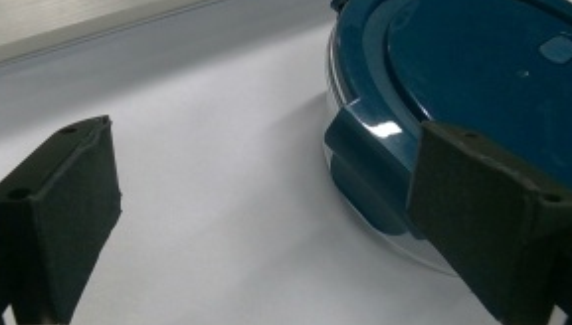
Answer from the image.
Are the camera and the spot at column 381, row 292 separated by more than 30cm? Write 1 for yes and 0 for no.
0

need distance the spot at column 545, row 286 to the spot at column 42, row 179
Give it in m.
Roughly 0.091m.

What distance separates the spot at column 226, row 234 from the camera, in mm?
Close to 184mm.

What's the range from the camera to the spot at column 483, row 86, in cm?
That's 17.3cm.

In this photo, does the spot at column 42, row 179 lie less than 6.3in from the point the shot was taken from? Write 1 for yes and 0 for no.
1

